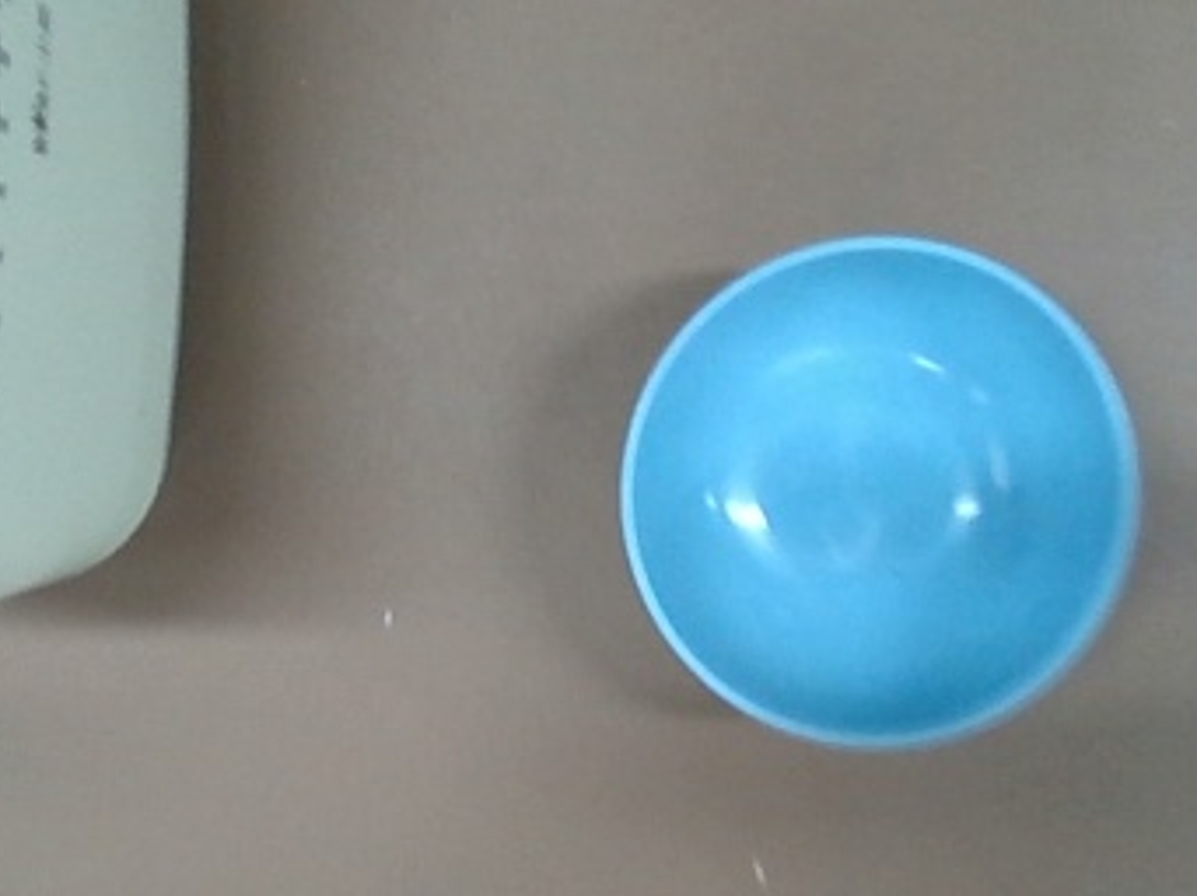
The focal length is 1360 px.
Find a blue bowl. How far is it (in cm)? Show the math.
Location: (880, 495)
Opposite edges: (621, 493), (1139, 493)
Apparent span = 1139 - 621 = 518 px
Actual span ≈ 13.8 cm
Depth = focal length * actual span / apparent span = 1360 * 13.8 / 518 = 36.2 cm
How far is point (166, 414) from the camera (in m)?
0.390
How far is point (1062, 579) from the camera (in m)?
0.373
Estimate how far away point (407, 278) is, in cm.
41.1
